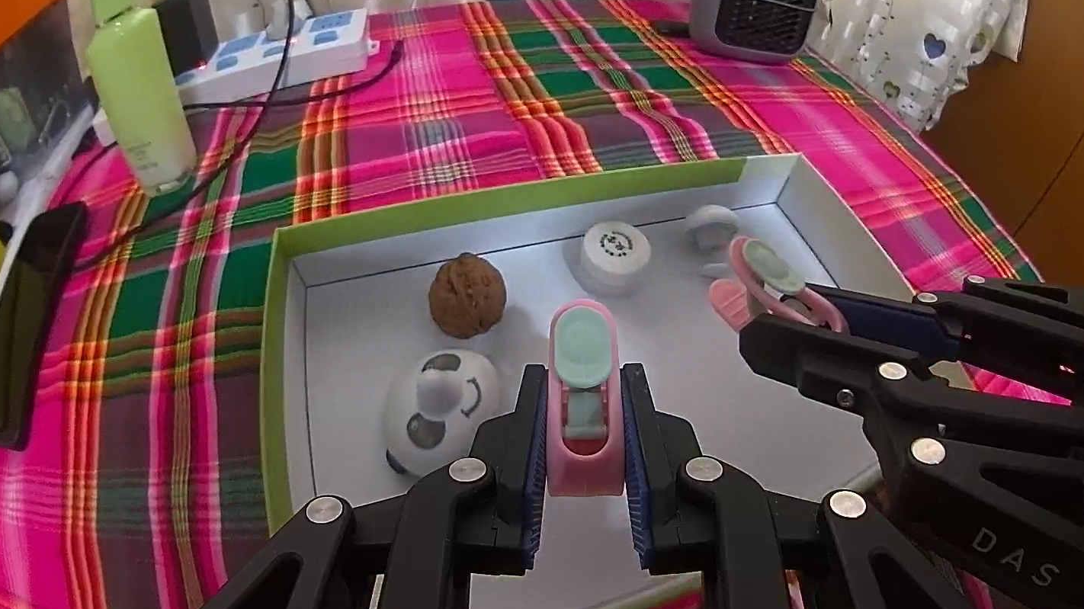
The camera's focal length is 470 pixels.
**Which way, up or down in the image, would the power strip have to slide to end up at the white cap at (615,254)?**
down

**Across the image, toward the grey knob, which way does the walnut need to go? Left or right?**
right

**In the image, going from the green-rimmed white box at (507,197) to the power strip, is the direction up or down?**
up

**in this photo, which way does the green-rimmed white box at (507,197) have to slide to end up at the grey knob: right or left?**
right

